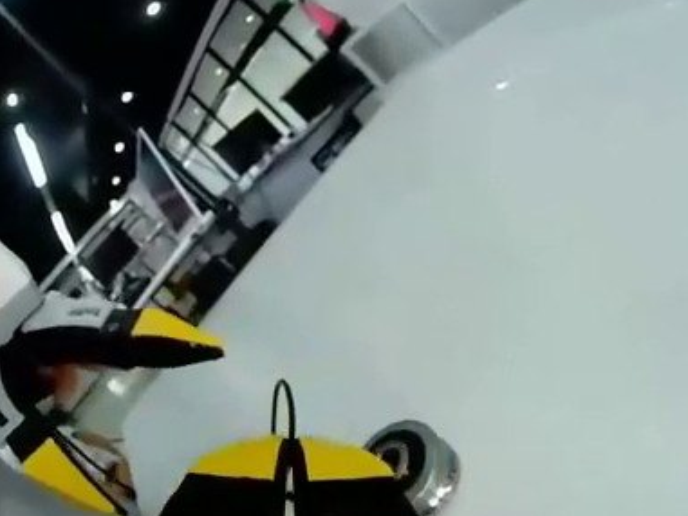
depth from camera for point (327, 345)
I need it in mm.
Roughly 279 mm
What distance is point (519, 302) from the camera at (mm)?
Roughly 176 mm
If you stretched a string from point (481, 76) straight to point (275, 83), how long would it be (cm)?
Roughly 327.3 cm
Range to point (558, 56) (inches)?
Roughly 13.8 in
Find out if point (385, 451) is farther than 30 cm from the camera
No
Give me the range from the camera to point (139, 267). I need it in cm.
Roughly 330.5 cm
